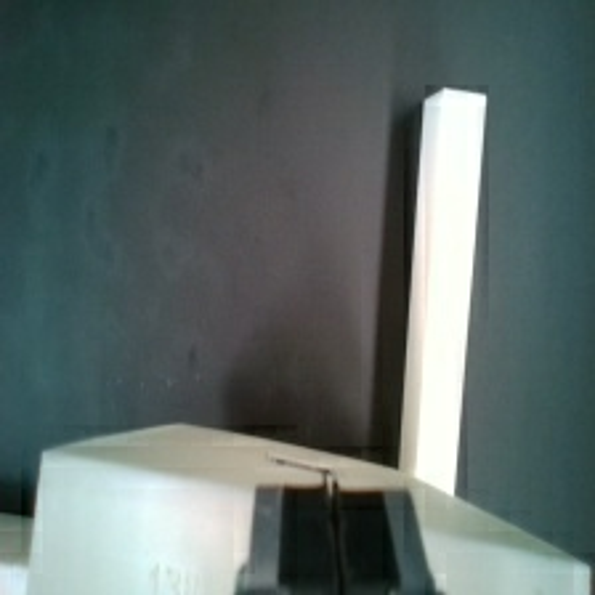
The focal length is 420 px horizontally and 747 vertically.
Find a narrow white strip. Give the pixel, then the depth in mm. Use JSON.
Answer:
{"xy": [447, 280], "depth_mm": 207}

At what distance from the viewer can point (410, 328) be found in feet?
0.77

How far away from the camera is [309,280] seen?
0.24 m

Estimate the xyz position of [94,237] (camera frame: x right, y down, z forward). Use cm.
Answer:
(-11.3, -1.7, 23.0)

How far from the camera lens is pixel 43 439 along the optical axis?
0.24 m

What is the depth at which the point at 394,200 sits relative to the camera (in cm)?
23.5

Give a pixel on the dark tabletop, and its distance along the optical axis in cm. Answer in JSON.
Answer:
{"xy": [187, 213], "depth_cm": 23.1}

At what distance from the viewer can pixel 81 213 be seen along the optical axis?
229 millimetres

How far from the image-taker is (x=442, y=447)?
0.706ft

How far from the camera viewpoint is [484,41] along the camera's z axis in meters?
0.23

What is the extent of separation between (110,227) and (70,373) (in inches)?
2.05

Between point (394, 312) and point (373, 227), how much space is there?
30 mm

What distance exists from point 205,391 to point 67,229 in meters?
0.09

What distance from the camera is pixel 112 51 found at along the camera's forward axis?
223 millimetres

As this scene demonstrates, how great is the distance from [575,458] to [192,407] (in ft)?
0.74

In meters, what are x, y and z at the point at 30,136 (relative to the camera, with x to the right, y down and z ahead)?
(-0.145, -0.047, 0.225)
